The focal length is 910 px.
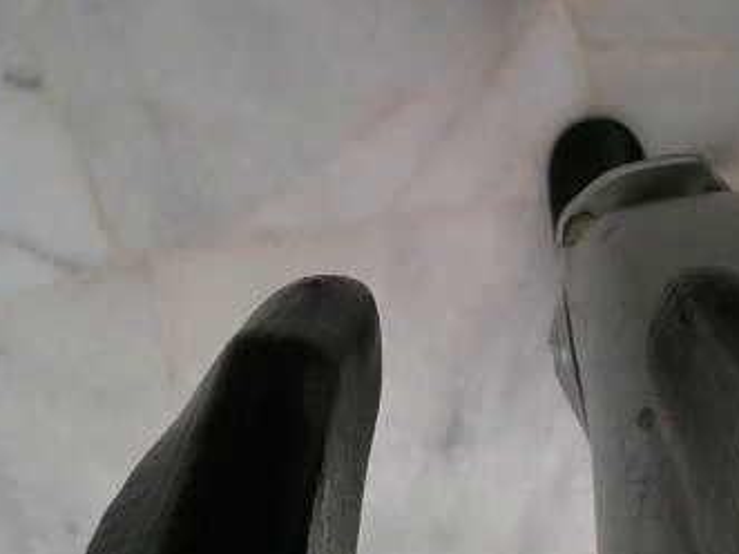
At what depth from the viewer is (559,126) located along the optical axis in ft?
2.021

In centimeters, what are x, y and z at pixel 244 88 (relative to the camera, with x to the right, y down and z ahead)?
(-9.0, -13.8, 66.9)

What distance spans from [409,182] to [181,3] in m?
0.211

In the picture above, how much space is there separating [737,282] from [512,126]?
54.7 centimetres

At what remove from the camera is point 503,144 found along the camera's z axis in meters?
0.628

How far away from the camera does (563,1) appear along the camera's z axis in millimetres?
601

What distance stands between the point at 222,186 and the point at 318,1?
153mm

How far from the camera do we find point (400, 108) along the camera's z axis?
25.33 inches

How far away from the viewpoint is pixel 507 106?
0.624 m

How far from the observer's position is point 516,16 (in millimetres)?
612

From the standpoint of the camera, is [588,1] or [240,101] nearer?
[588,1]

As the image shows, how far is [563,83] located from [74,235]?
1.276ft

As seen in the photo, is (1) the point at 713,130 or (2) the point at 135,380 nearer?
(1) the point at 713,130

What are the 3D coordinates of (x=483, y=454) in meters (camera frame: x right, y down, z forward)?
(0.085, 0.130, 0.674)

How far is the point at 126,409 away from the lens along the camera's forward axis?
738 mm

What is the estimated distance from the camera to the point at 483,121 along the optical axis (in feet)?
2.067

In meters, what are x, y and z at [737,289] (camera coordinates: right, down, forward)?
(0.038, 0.001, 0.090)

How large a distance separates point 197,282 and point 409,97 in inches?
8.45

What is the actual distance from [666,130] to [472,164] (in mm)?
135

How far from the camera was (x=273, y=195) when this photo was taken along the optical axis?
2.222ft

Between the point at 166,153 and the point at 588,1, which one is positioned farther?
the point at 166,153
